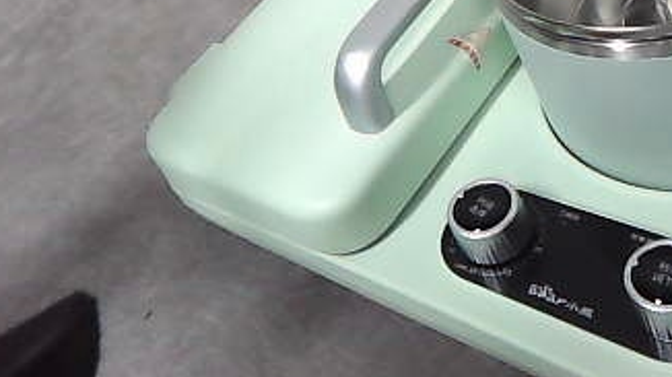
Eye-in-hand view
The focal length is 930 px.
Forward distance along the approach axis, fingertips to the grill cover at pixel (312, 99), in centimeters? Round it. 34 cm.
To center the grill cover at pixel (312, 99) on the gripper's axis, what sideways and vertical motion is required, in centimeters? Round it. 4 cm left, then 10 cm down.
